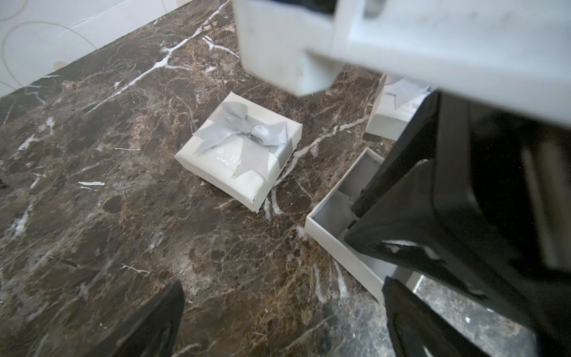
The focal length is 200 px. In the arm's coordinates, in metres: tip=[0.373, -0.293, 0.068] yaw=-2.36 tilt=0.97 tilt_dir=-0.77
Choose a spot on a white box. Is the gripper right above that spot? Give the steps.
White box: pixel (211, 164)
Where the gripper would land: (286, 291)
Offset right in the image ≈ -0.054 m
Offset up in the image ≈ 0.078 m
Image right, in the arm's axes = (cos(yaw), sin(yaw)) = (cos(-2.36), sin(-2.36)) = (-0.710, -0.704)
Image up, in the arm's axes = (-sin(yaw), cos(yaw)) = (0.704, -0.710)
Move = offset right · image right + offset up · image up = -0.054 · (-0.710, -0.704) + 0.078 · (0.704, -0.710) = (0.093, -0.017) m
Goal = tip + move = (0.373, -0.293) + (0.093, -0.017) = (0.466, -0.310) m
Distance to move = √(0.093² + (-0.017)²) = 0.095 m
Lined up (within 0.02 m)? 0.095 ≥ 0.02, so no
